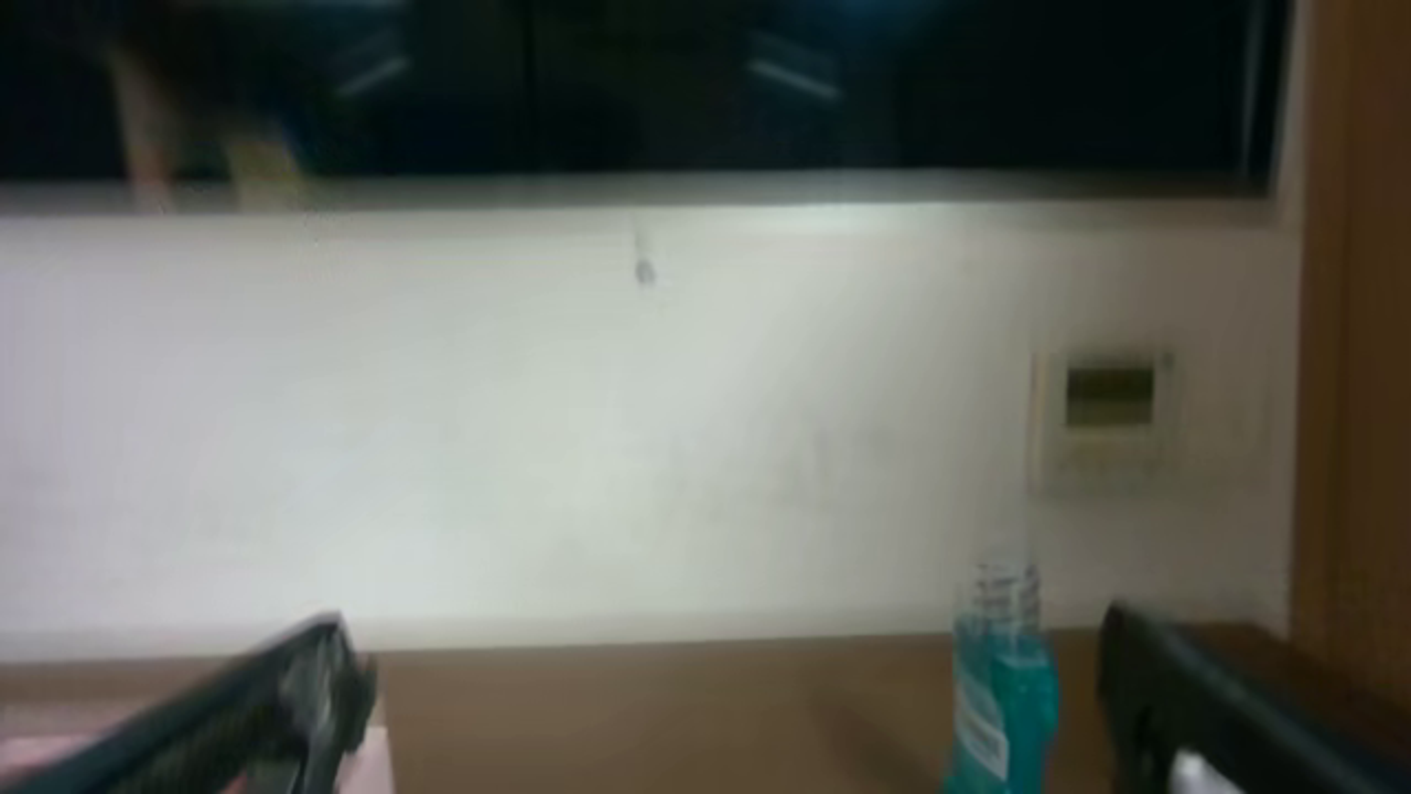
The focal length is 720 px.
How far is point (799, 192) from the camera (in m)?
0.61
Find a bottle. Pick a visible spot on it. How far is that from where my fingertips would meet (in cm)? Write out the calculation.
Where the fingertips would meet: at (697, 657), depth ≈ 9.5 cm
Bottle: at (1006, 682), depth ≈ 35.2 cm
Forward = object depth - fingertip depth = 35.2 - 9.5 = 25.7 cm
Right of the fingertips ≈ 15.2 cm
Down from the fingertips ≈ 10.8 cm
Straight-line distance = √(forward² + right² + down²) = √(25.7² + 15.2² + 10.8²) = 31.8 cm
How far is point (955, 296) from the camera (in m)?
0.62
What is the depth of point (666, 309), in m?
0.62
